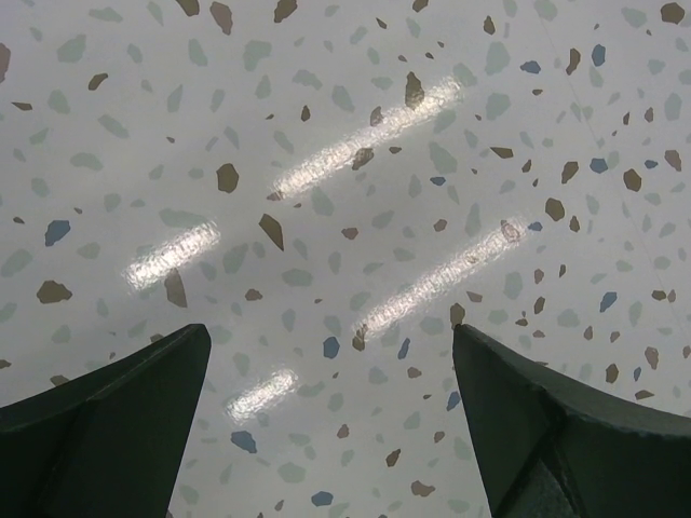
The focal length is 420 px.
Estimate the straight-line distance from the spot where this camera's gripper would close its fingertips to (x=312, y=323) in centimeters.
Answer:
14.8

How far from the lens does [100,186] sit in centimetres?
26.2

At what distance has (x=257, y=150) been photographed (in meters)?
0.28

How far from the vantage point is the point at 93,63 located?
25.5 cm

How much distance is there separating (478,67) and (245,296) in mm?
229

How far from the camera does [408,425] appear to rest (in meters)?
0.31

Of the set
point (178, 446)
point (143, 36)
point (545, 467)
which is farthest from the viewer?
point (143, 36)

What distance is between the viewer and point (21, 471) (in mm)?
63

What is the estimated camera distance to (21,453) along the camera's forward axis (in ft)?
0.21

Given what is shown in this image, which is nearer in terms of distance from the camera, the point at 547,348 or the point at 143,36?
the point at 143,36

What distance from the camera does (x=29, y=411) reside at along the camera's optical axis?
0.245 feet

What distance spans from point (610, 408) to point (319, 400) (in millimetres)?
246

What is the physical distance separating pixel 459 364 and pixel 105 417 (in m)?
0.10

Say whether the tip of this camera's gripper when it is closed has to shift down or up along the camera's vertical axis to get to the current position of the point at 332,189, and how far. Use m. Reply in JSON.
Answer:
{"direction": "up", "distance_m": 0.074}

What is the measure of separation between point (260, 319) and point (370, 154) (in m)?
0.14

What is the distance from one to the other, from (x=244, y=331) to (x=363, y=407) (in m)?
0.10

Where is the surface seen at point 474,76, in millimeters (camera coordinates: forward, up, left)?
(297, 133, -87)

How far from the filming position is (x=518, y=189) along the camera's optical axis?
0.31 m

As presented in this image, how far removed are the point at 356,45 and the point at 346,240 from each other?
13.1 cm

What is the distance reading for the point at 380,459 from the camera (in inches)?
12.30

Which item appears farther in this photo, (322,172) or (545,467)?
(322,172)

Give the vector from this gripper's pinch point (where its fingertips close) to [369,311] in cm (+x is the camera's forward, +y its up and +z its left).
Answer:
(15.2, -1.0, -2.0)

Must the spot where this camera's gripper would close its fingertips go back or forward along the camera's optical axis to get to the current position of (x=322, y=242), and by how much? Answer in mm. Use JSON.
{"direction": "forward", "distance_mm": 142}

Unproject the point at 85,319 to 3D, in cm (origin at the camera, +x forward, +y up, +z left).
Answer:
(26.8, -3.7, 17.1)

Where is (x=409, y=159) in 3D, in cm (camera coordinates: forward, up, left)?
(29.5, 7.2, -4.0)

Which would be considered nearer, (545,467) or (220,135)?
(545,467)

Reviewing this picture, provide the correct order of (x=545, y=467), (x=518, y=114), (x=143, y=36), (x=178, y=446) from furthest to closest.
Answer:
(x=518, y=114)
(x=143, y=36)
(x=178, y=446)
(x=545, y=467)
